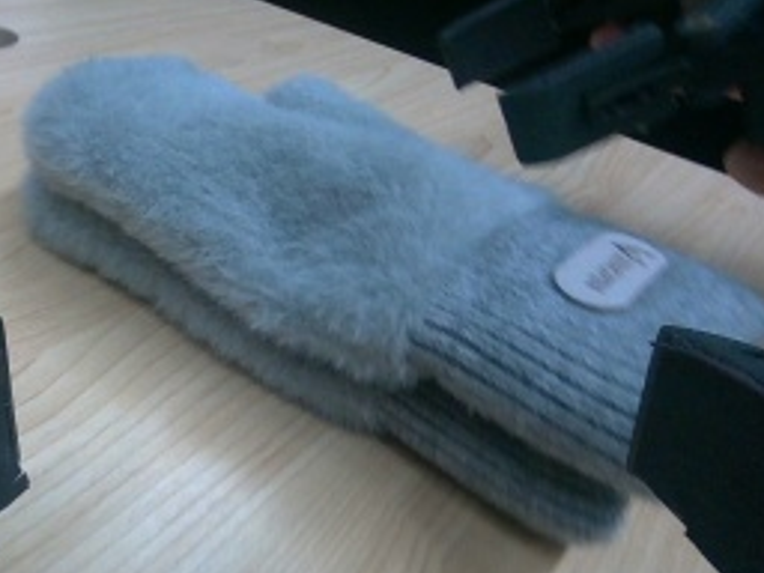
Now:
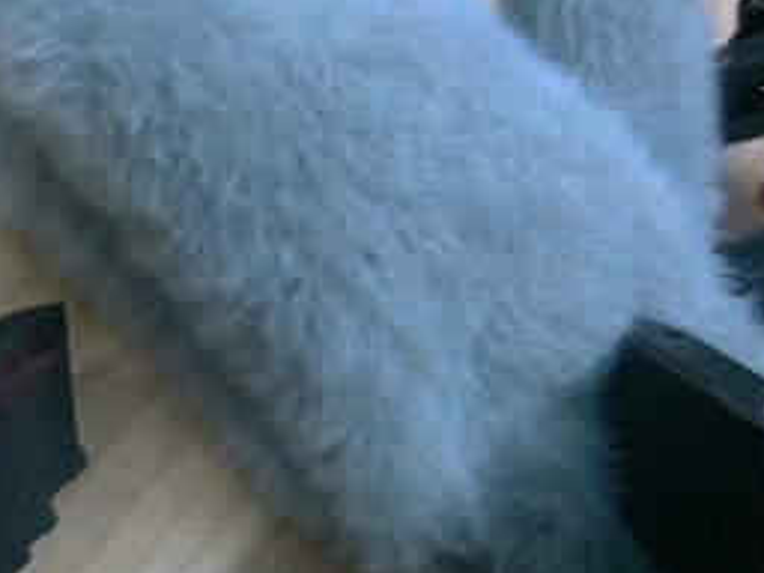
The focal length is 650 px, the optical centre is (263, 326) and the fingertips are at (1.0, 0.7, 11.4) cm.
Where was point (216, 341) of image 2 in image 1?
[205, 284]
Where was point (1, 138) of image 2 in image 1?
[78, 216]
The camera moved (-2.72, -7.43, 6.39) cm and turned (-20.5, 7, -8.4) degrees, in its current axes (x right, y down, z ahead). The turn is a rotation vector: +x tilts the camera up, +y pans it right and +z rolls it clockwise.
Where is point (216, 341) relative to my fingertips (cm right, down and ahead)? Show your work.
In image 1: (205, 284)
Lens distortion: small
With the camera's turn undone = (205, 284) rotated by (20.5, -7, 8.4) degrees = (139, 15)
Shift in y = 15 − 341 = -326 px
Pixels from centre = 15 − 326 = -311 px
Depth = (focal length × move down − pixels from centre × move ahead) / shift = (650 × (-7.43) − (-311) × 6.39) / (-326) = (-4829.5 − (-1987.29)) / (-326) = -2842.21 / (-326) = 8.7 cm
Right of the camera = (x − centre x) × depth / focal length = (216 − 263) × 8.7 / 650 = -0.6 cm
Down from the camera = (y − centre y) × depth / focal length = (341 − 326) × 8.7 / 650 = 0.2 cm
From the fingertips = (right, down, depth) − fingertips = (-0.6, 0.2, 8.7) − (1.0, 0.7, 11.4) = (-1.6, -0.5, -2.7) cm
Between the fingers? maybe
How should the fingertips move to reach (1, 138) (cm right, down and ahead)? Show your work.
In image 1: (78, 216)
Lens distortion: small
With the camera's turn undone = (78, 216) rotated by (20.5, -7, 8.4) degrees = (-7, -103)
Shift in y = -103 − 138 = -241 px
Pixels from centre = -103 − 326 = -429 px
Depth = (focal length × move down − pixels from centre × move ahead) / shift = (650 × (-7.43) − (-429) × 6.39) / (-241) = (-4829.5 − (-2741.31)) / (-241) = -2088.19 / (-241) = 8.7 cm
Right of the camera = (x − centre x) × depth / focal length = (1 − 263) × 8.7 / 650 = -3.5 cm
Down from the camera = (y − centre y) × depth / focal length = (138 − 326) × 8.7 / 650 = -2.5 cm
From the fingertips = (right, down, depth) − fingertips = (-3.5, -2.5, 8.7) − (1.0, 0.7, 11.4) = (-4.5, -3.2, -2.7) cm
Between the fingers? no
